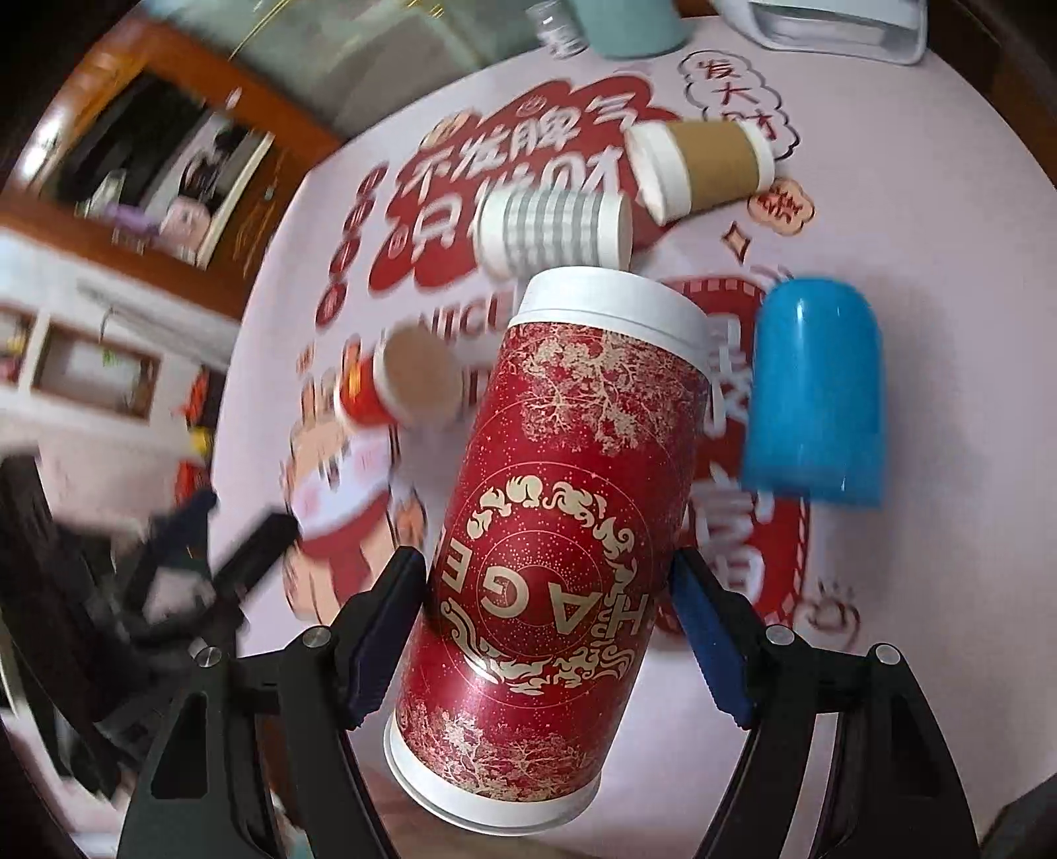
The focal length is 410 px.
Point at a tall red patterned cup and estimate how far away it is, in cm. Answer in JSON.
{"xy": [567, 505], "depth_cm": 9.7}
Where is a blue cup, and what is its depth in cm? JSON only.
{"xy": [816, 410], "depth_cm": 13.7}
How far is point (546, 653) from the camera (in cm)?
9.3
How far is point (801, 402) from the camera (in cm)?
14.2
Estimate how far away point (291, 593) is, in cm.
34.4
